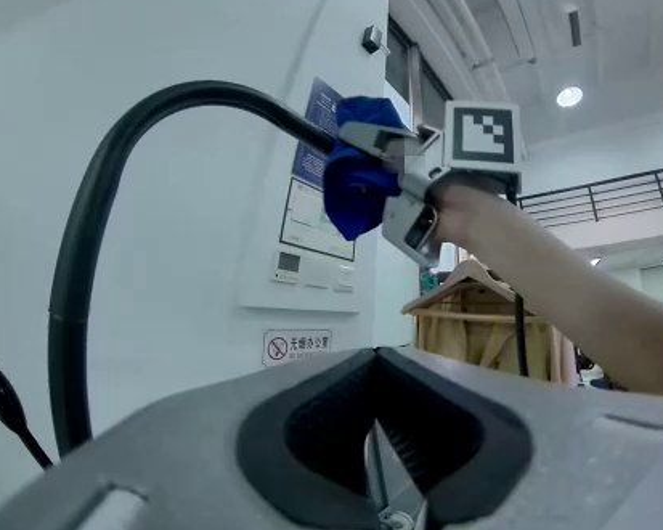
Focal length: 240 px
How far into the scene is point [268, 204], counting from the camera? ~67.7 cm
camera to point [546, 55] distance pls ~210.4 cm
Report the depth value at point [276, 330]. ~71.2 cm
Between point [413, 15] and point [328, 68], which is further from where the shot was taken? Point [413, 15]
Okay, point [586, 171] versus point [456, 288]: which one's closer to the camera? Point [456, 288]
